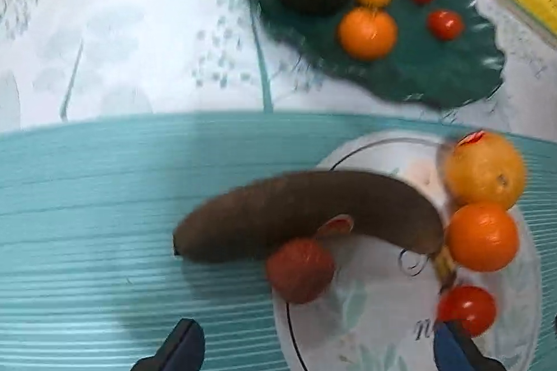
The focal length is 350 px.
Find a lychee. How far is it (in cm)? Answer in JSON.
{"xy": [301, 270], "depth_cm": 14.6}
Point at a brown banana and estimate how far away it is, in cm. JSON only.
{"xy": [307, 213], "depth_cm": 15.1}
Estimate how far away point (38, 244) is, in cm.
13.6
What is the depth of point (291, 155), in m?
0.19
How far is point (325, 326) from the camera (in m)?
0.17
